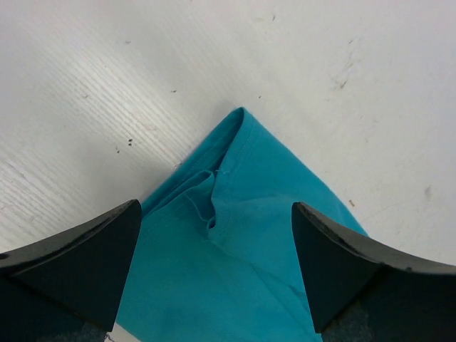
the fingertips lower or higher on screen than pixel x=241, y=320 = higher
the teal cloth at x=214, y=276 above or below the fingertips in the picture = below
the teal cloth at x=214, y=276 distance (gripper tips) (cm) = 11
